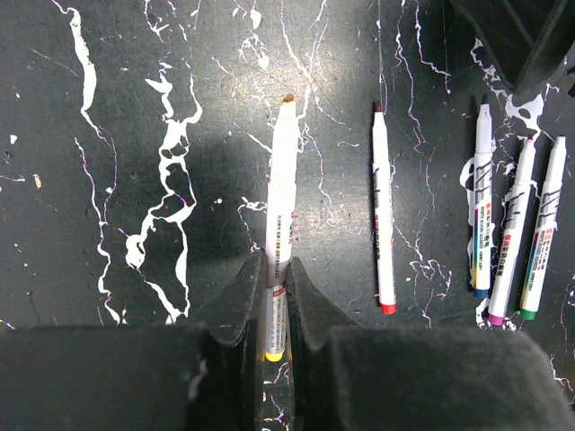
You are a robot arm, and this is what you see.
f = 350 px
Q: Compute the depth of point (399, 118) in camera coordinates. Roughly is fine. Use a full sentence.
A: The camera's distance to point (399, 118) comes out to 8 inches.
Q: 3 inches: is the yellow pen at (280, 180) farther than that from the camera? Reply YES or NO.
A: YES.
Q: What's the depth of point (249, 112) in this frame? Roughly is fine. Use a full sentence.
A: In this image, the depth of point (249, 112) is roughly 8 inches.
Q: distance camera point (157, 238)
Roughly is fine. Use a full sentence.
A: Seen from the camera, point (157, 238) lies at a depth of 8 inches.
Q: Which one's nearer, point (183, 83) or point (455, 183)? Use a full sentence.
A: Looking at point (183, 83) and point (455, 183), what sits nearer the lens is point (183, 83).
